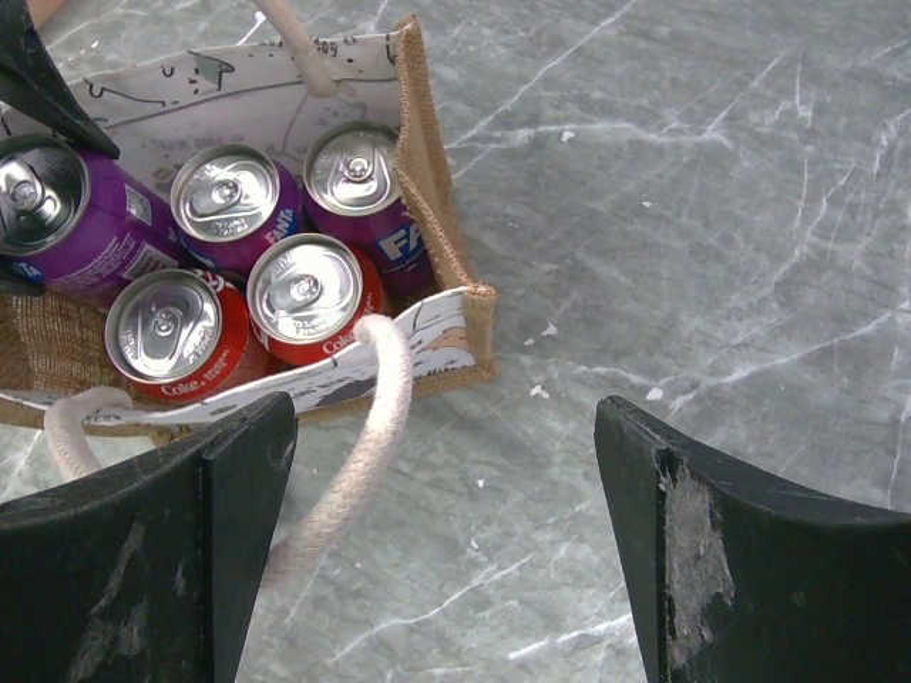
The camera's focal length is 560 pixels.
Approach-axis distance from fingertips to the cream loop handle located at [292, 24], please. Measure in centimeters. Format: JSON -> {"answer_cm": 16.1}
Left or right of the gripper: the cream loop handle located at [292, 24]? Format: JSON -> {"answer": "left"}
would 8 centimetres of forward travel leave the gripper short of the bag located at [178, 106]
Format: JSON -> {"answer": true}
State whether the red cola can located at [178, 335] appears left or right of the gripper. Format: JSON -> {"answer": "left"}
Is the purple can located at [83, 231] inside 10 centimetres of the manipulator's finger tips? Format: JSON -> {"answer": false}
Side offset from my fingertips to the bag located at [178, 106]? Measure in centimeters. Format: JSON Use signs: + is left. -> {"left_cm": 12.9}
